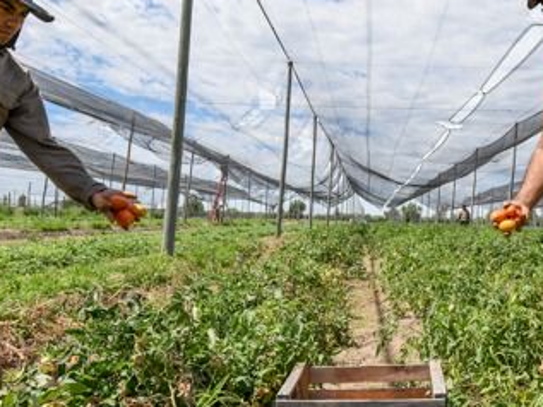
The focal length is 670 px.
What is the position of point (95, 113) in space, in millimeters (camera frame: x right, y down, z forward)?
(-5562, -2910, 22828)

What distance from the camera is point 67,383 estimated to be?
8.23ft

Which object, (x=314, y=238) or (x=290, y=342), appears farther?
(x=314, y=238)

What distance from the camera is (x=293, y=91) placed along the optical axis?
84.2 ft

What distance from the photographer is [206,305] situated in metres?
4.15

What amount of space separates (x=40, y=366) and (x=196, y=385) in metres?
0.71

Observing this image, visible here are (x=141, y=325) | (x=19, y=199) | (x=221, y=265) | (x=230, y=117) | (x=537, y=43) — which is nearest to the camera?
(x=141, y=325)

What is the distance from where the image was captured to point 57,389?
2.34 metres

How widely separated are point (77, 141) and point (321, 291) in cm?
2764

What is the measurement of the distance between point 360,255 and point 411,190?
123 ft

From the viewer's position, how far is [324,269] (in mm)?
9819

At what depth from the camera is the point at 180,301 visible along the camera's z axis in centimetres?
344

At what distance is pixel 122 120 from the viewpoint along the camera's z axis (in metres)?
24.6

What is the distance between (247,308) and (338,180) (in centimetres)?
5004

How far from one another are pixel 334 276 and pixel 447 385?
254 inches

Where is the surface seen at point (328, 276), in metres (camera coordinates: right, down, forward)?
(0.79, 0.99, 9.10)

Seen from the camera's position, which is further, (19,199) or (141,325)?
(19,199)

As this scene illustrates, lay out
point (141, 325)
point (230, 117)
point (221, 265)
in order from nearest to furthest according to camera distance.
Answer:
1. point (141, 325)
2. point (221, 265)
3. point (230, 117)

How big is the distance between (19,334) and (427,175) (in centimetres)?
3781

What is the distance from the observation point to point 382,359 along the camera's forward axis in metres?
4.92

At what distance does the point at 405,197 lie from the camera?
5801 cm

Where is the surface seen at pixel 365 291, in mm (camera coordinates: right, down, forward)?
(1361, 1254, 9459)

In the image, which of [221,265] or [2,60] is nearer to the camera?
[2,60]
